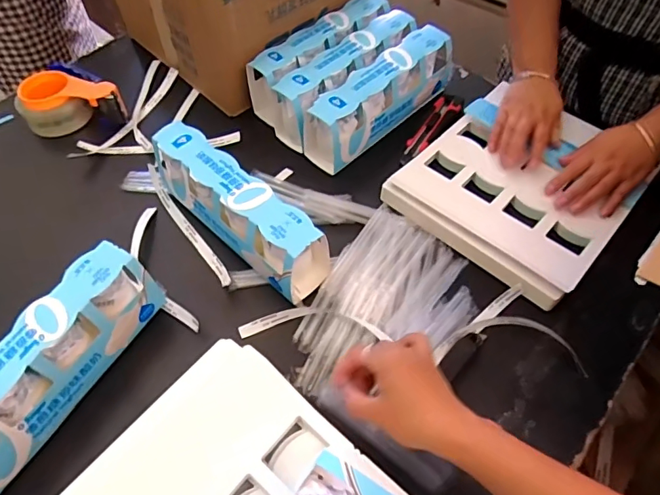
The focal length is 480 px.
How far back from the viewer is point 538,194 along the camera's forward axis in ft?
2.17

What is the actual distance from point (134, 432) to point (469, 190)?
0.51 metres

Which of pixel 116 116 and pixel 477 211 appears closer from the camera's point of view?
pixel 477 211

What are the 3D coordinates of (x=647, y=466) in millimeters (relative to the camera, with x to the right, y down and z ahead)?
(391, 270, 597)

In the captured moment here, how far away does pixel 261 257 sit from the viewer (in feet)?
1.88

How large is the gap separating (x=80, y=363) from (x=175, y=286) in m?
0.14

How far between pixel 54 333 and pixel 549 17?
2.409ft

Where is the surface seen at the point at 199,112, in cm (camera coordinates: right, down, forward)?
(-21.7, -22.3, 80.2)

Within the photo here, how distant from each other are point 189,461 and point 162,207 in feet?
1.21

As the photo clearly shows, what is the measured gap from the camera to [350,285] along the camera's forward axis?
582mm

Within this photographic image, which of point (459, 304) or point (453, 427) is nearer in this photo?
point (453, 427)

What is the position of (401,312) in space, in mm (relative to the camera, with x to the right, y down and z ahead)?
(85, 77, 575)

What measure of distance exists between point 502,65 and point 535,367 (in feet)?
1.87

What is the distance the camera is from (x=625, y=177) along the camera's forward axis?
633 millimetres

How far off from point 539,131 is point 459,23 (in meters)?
0.57

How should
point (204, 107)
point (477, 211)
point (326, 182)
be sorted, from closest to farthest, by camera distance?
1. point (477, 211)
2. point (326, 182)
3. point (204, 107)

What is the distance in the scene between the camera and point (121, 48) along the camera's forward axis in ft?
2.96

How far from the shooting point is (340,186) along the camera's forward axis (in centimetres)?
71.2

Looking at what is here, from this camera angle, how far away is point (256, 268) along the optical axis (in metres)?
0.60

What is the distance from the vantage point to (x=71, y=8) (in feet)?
3.77

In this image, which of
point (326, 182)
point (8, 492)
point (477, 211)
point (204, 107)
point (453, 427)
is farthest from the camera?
point (204, 107)

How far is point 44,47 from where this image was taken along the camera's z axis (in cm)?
109.4

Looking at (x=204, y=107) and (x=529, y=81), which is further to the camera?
(x=204, y=107)
